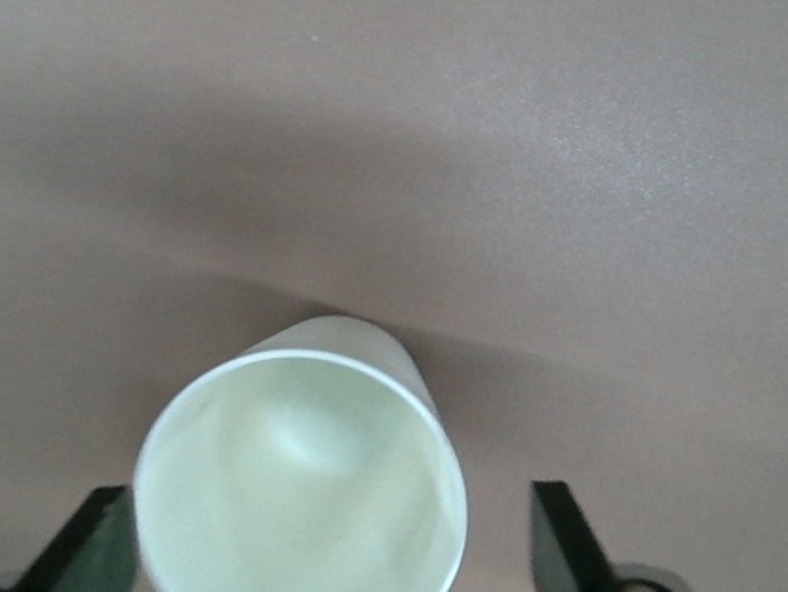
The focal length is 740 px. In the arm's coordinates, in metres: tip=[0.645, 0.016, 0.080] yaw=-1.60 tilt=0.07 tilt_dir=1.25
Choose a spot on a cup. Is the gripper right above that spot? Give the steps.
Cup: pixel (301, 507)
Where the gripper would land: (360, 394)
Error right in the image ≈ -0.016 m
Error up in the image ≈ -0.027 m
Image right, in the arm's axes = (cos(yaw), sin(yaw)) = (cos(-1.60), sin(-1.60)) = (-0.029, -1.000)
Image up, in the arm's axes = (-sin(yaw), cos(yaw)) = (1.000, -0.029)
Move = error right * image right + error up * image up = -0.016 * (-0.029, -1.000) + (-0.027) * (1.000, -0.029) = (-0.027, 0.017) m
Goal = tip + move = (0.645, 0.016) + (-0.027, 0.017) = (0.618, 0.033) m
Distance to move = sqrt((-0.027)^2 + 0.017^2) = 0.032 m
Lined up (within 0.02 m)? 0.032 >= 0.02, so no
